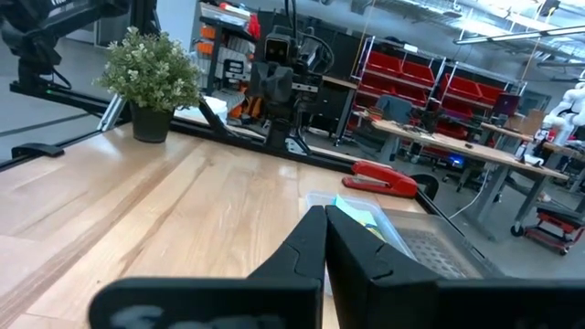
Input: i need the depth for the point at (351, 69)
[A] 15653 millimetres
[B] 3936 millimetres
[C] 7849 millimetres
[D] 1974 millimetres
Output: [B] 3936 millimetres
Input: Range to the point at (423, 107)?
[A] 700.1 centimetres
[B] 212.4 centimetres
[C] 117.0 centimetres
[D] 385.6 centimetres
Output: [D] 385.6 centimetres
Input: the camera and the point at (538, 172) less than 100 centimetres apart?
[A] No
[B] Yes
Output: [A] No
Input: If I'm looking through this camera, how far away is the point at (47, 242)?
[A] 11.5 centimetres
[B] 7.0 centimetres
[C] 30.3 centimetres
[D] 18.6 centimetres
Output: [C] 30.3 centimetres
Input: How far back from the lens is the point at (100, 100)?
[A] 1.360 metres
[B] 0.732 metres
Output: [B] 0.732 metres
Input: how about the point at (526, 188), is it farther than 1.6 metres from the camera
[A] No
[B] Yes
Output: [B] Yes
